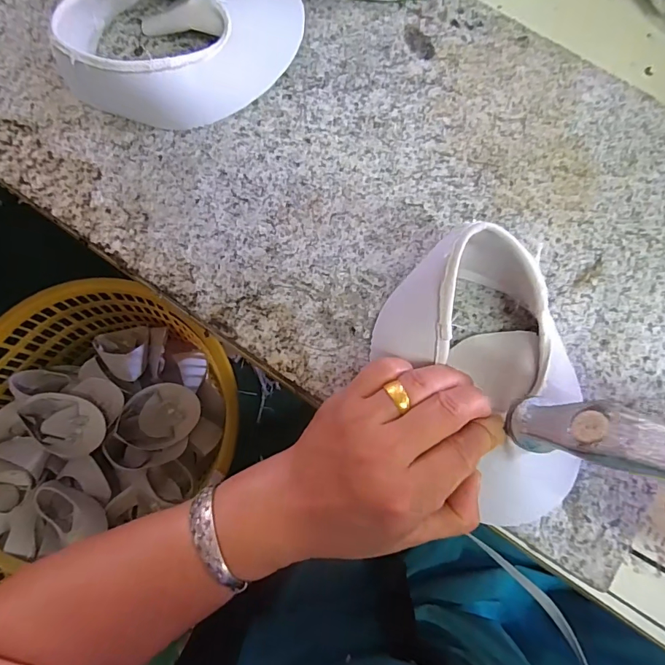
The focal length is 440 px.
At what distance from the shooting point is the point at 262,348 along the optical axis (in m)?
0.263

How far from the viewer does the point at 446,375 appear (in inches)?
9.55

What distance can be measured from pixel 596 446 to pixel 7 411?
0.999 m

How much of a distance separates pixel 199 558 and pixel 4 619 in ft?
0.373

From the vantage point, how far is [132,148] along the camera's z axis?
0.281 m

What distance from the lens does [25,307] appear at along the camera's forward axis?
729 millimetres

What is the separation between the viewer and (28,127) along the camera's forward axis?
278 millimetres

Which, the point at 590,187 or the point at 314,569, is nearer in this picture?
the point at 590,187

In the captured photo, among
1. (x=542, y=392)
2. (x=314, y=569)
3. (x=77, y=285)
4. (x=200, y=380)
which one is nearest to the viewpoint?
(x=542, y=392)

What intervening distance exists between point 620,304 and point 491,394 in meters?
0.104

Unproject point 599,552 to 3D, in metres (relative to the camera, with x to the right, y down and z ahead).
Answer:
(0.148, 0.123, 0.255)

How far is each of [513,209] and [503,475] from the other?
16.6cm

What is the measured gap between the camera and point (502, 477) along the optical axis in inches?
9.75

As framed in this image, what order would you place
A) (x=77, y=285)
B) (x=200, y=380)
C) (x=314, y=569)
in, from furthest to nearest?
(x=200, y=380) > (x=77, y=285) > (x=314, y=569)

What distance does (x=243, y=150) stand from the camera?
287mm

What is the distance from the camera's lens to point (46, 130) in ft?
0.915

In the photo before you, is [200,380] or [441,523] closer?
[441,523]

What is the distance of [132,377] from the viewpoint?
31.49 inches

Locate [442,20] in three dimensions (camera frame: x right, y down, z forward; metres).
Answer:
(0.077, -0.221, 0.318)

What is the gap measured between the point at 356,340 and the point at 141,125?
8.00 inches

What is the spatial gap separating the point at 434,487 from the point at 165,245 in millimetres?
209

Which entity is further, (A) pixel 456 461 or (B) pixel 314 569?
(B) pixel 314 569

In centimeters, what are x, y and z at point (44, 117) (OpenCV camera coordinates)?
(-19.4, -14.5, 28.1)
